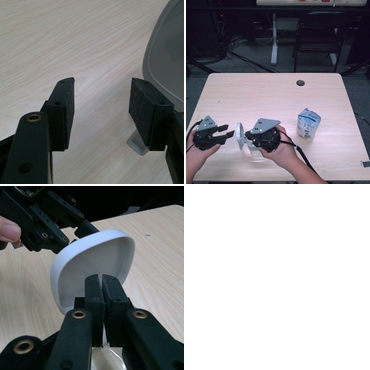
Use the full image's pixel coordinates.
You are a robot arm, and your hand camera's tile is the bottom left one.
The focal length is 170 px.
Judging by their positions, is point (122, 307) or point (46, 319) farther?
point (46, 319)

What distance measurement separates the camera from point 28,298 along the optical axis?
0.945 feet

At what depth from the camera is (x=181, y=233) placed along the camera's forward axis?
0.449 metres

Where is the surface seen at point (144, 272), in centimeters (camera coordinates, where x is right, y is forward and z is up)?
(10.7, 34.5, 1.2)

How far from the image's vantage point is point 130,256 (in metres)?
0.146

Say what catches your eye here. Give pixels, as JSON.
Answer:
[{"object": "clear container", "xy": [111, 356]}]

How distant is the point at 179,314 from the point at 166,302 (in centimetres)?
2.8

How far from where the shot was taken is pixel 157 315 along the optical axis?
0.920 feet

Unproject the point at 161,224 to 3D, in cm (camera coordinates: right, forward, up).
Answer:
(19.3, 47.0, 14.8)

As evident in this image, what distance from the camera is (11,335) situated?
245 mm

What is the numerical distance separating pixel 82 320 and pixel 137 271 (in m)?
0.296

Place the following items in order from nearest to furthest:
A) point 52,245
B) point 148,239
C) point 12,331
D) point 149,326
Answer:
point 149,326, point 52,245, point 12,331, point 148,239

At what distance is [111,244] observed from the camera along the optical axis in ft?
0.422

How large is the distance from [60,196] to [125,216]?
332 millimetres

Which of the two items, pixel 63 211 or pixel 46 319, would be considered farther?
pixel 46 319

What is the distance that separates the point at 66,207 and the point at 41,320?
6.85 inches

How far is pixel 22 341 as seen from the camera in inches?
2.26

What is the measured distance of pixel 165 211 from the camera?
52.2 centimetres
